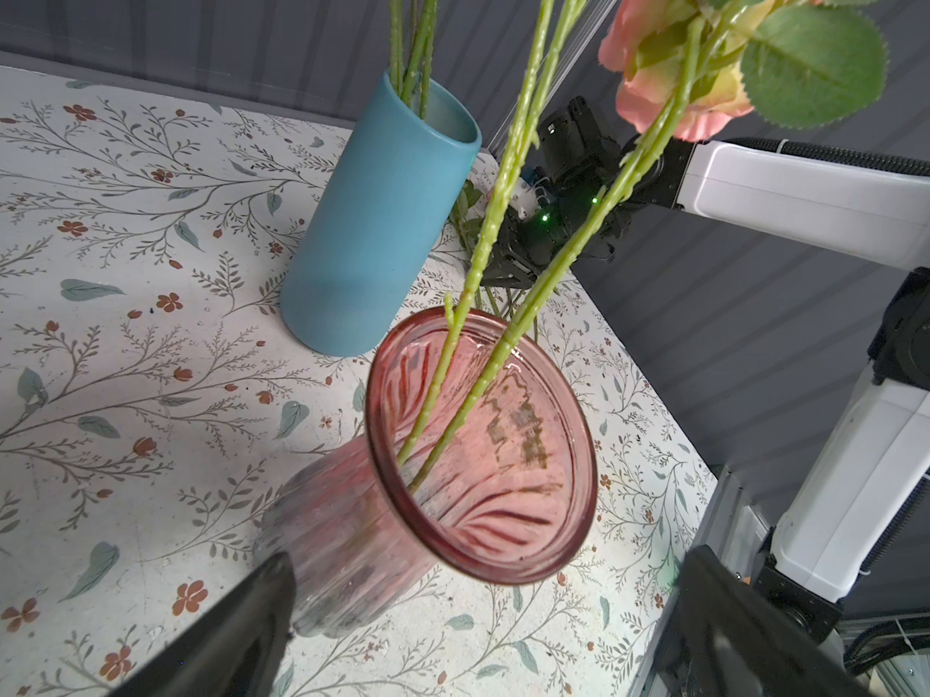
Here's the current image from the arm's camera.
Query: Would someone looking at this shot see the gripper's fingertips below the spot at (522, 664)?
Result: No.
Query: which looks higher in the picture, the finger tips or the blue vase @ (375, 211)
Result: In the picture, the blue vase @ (375, 211) appears higher than the finger tips.
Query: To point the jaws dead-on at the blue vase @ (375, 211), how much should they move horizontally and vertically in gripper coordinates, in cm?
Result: Move the gripper 7.3 cm left and 4.7 cm up.
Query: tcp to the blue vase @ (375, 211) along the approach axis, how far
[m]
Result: Approx. 0.206 m.
